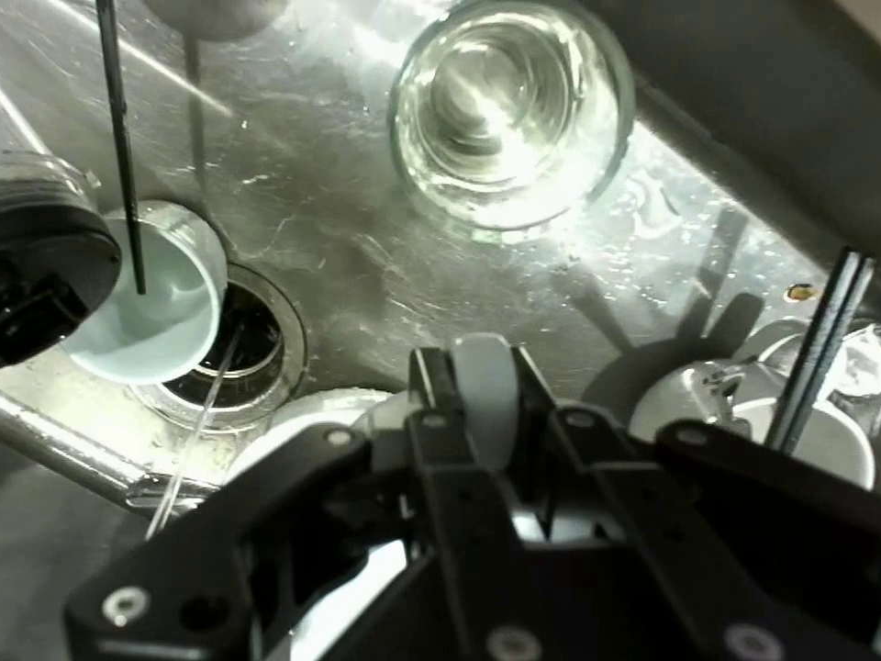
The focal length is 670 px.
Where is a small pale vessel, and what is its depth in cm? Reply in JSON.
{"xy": [183, 331], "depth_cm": 35.9}
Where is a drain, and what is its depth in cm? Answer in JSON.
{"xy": [250, 331], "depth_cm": 41.5}
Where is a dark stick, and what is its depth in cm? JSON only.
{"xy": [121, 139], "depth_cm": 29.3}
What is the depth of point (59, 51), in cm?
35.3
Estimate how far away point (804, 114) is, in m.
0.348
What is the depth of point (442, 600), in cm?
7.9
